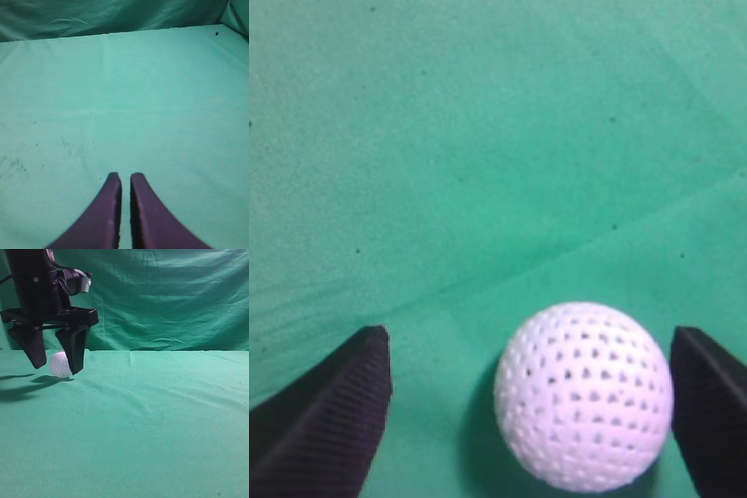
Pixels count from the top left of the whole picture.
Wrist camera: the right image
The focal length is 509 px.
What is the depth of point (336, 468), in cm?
9.2
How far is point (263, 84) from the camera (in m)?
0.140
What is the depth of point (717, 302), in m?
0.138
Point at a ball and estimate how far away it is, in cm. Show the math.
Location: (583, 397)
Edges: (494, 397), (673, 397)
Size in pixels = 673 - 494 = 179 px
Real size ≈ 3.8 cm
Distance = focal length · real size / size in pixels = 509 · 3.8 / 179 = 10.8 cm
